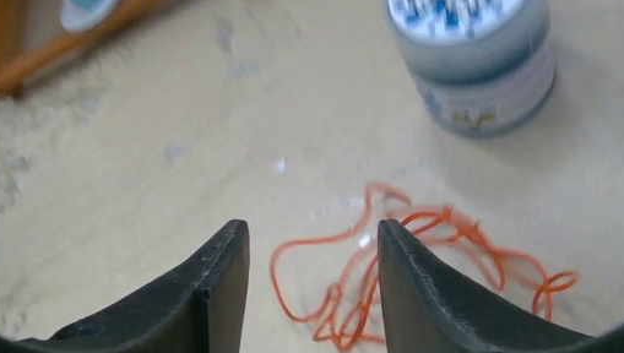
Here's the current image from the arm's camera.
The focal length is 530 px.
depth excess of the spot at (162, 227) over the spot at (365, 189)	5.0 cm
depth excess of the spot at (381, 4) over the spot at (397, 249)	20.1 cm
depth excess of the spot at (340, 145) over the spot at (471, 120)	4.6 cm
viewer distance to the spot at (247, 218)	29.6 cm
